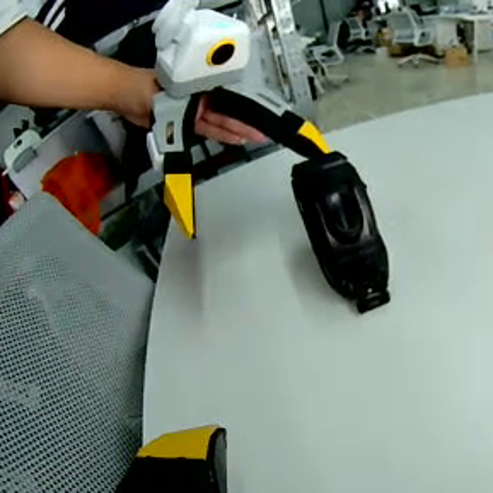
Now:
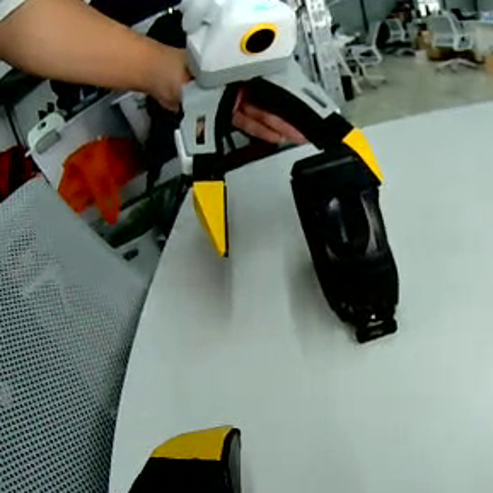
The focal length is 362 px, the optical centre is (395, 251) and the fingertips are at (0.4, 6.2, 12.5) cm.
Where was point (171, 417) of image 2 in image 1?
[192, 409]
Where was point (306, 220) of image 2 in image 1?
[305, 212]
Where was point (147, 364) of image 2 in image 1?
[165, 357]
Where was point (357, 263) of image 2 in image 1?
[354, 247]
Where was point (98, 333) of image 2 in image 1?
[113, 335]
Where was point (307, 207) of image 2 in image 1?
[307, 201]
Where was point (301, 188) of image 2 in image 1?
[300, 186]
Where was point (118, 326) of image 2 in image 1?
[131, 328]
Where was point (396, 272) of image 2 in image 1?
[385, 253]
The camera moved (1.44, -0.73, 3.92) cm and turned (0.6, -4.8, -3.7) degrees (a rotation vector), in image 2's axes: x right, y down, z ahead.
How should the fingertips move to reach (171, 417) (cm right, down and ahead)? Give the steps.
Same point in image 1: (192, 409)
Lens distortion: too large to triangulate
Estimated depth ≈ 16.9 cm
Right of the camera ≈ -13.3 cm
Down from the camera ≈ 9.8 cm
From the fingertips = (right, down, depth) - fingertips = (-13.3, 9.8, 16.9) - (0.4, 6.2, 12.5) = (-13.7, 3.6, 4.4) cm
Would the fingertips close on that exact spot? no
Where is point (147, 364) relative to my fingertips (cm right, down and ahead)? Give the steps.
Same point in image 1: (165, 357)
Lens distortion: too large to triangulate
Estimated depth ≈ 20.8 cm
Right of the camera ≈ -17.9 cm
Down from the camera ≈ 8.1 cm
From the fingertips = (right, down, depth) - fingertips = (-17.9, 8.1, 20.8) - (0.4, 6.2, 12.5) = (-18.3, 1.9, 8.3) cm
Would the fingertips close on that exact spot? no
